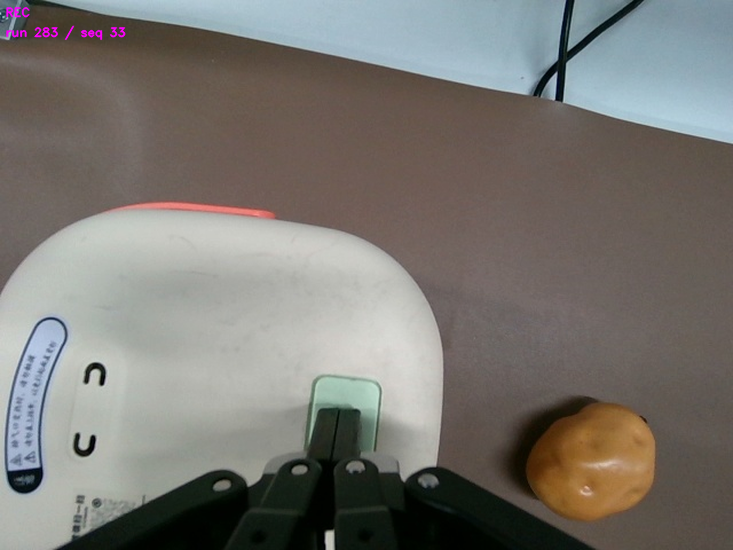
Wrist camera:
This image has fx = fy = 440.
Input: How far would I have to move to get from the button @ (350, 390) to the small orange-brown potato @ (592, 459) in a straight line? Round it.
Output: 22 centimeters
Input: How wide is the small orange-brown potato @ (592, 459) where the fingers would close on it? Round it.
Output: 9 centimeters
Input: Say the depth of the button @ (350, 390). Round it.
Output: 16 centimeters
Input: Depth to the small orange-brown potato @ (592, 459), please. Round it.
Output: 29 centimeters
